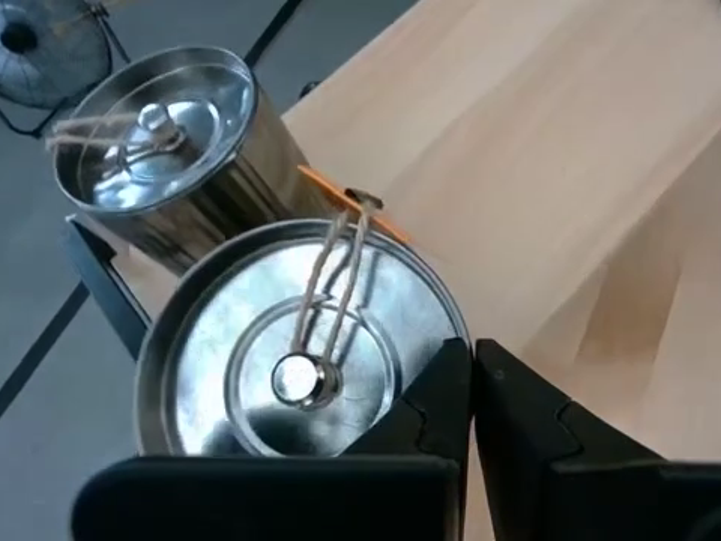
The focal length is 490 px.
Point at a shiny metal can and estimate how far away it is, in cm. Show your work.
Location: (196, 181)
Endpoints: (88, 214), (277, 114)
Apparent span = √((277 − 88)² + (214 − 114)²) = 214 px
Actual span ≈ 6.8 cm
Depth = focal length × actual span ÷ apparent span = 490 × 6.8 ÷ 214 = 15.6 cm
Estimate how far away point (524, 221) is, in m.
0.221
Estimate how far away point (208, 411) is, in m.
0.130
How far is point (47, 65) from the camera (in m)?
1.785
